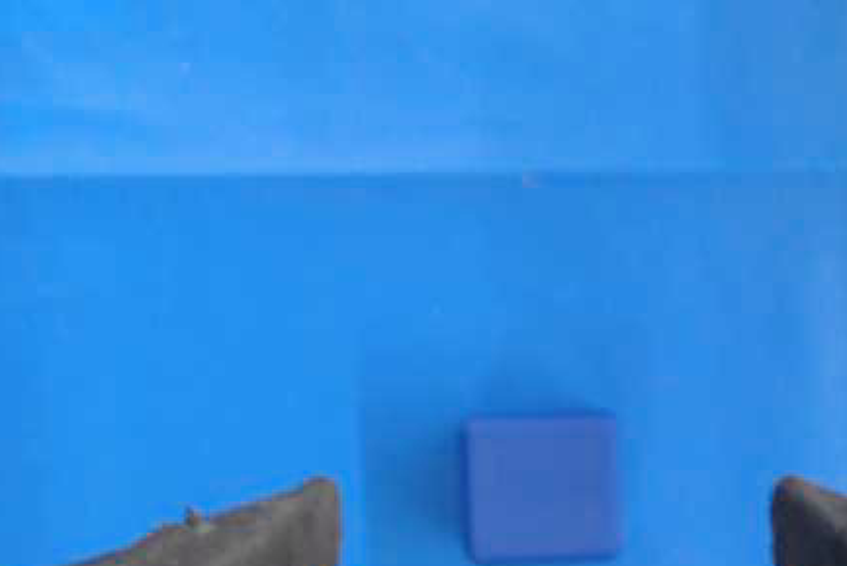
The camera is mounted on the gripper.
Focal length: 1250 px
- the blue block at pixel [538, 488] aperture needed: 3.8 centimetres.
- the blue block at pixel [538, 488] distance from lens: 30.9 centimetres.
